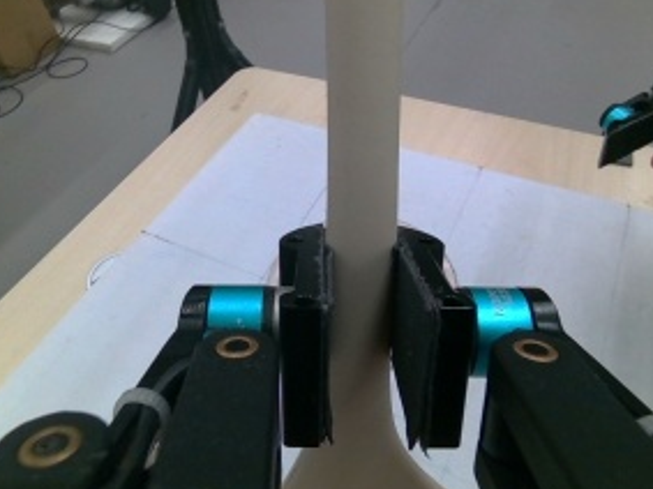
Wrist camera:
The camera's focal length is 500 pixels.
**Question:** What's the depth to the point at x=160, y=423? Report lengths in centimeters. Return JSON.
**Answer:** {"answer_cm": 6.2}

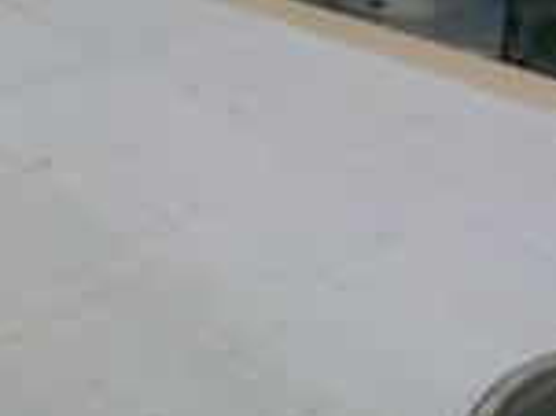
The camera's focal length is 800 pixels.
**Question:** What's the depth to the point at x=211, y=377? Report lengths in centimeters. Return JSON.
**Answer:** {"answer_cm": 27.2}

